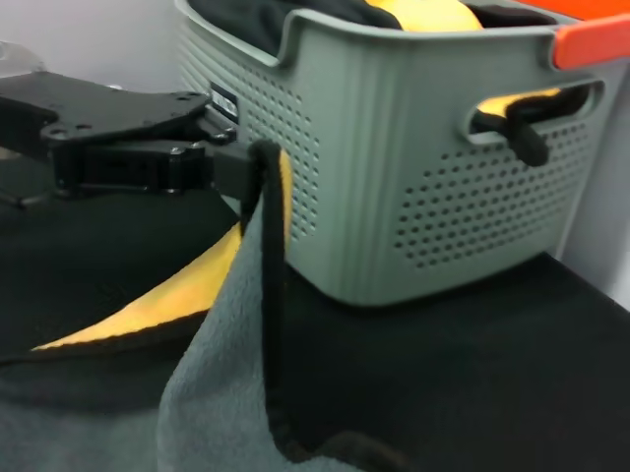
### Camera-to-surface at (361,163) range?
33.6 cm

### Nearer to camera: the surface at (4,232), or the surface at (347,208)?
The surface at (347,208)

### Checking: how far is the surface at (336,111) from my camera right now?
33.2 cm

### What depth would a depth sensor at the camera report for the surface at (555,370)?
36.6 cm

### Give me the depth of the surface at (387,270).
37.9 cm

### How far away does the surface at (491,100) sit from the point where this was shot?
35.7 cm

### Calculate the distance from the surface at (4,232) to the surface at (491,100).
39.3 cm

